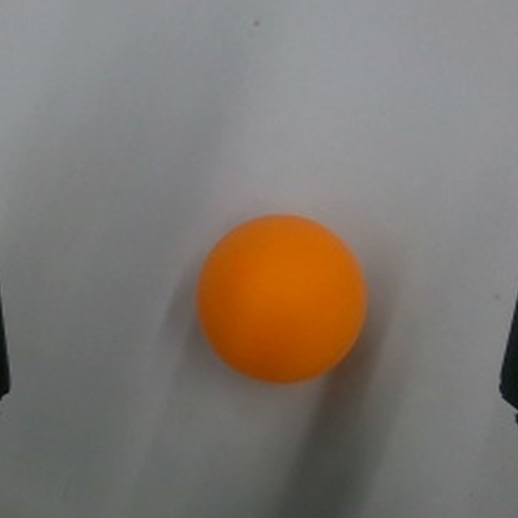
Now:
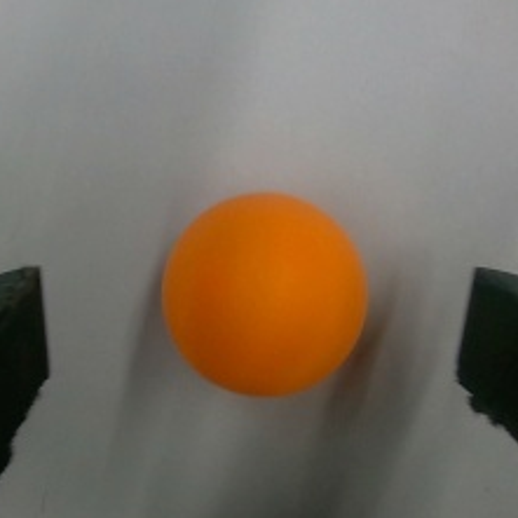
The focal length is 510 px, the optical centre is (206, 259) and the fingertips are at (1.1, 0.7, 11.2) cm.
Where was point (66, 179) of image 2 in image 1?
[112, 200]
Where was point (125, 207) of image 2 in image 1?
[162, 226]
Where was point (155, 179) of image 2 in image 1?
[189, 205]
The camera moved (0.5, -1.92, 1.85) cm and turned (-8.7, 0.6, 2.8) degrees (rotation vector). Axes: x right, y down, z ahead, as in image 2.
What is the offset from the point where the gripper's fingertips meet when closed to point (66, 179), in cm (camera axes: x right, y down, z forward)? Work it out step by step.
Match in image 1: (112, 200)
Lens distortion: small
With the camera's turn undone = (112, 200) rotated by (8.7, -0.6, -2.8) degrees = (99, 124)
Parallax in y = 124 − 179 = -55 px
Pixels from centre = 124 − 259 = -135 px
Depth = (focal length × move down − pixels from centre × move ahead) ÷ parallax = (510 × (-1.92) − (-135) × 1.85) ÷ (-55) = (-979.2 − (-249.75)) ÷ (-55) = -729.45 ÷ (-55) = 13.3 cm
Right of the camera = (x − centre x) × depth ÷ focal length = (66 − 206) × 13.3 ÷ 510 = -3.7 cm
Down from the camera = (y − centre y) × depth ÷ focal length = (179 − 259) × 13.3 ÷ 510 = -2.1 cm
From the fingertips = (right, down, depth) − fingertips = (-3.7, -2.1, 13.3) − (1.1, 0.7, 11.2) = (-4.8, -2.8, 2.1) cm
Between the fingers? no
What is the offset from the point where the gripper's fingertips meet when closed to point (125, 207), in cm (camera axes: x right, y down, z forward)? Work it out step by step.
Match in image 1: (162, 226)
Lens distortion: small
With the camera's turn undone = (162, 226) rotated by (8.7, -0.6, -2.8) degrees = (152, 149)
Parallax in y = 149 − 207 = -58 px
Pixels from centre = 149 − 259 = -110 px
Depth = (focal length × move down − pixels from centre × move ahead) ÷ parallax = (510 × (-1.92) − (-110) × 1.85) ÷ (-58) = (-979.2 − (-203.5)) ÷ (-58) = -775.7 ÷ (-58) = 13.4 cm
Right of the camera = (x − centre x) × depth ÷ focal length = (125 − 206) × 13.4 ÷ 510 = -2.1 cm
Down from the camera = (y − centre y) × depth ÷ focal length = (207 − 259) × 13.4 ÷ 510 = -1.4 cm
From the fingertips = (right, down, depth) − fingertips = (-2.1, -1.4, 13.4) − (1.1, 0.7, 11.2) = (-3.2, -2.1, 2.2) cm
Between the fingers? no
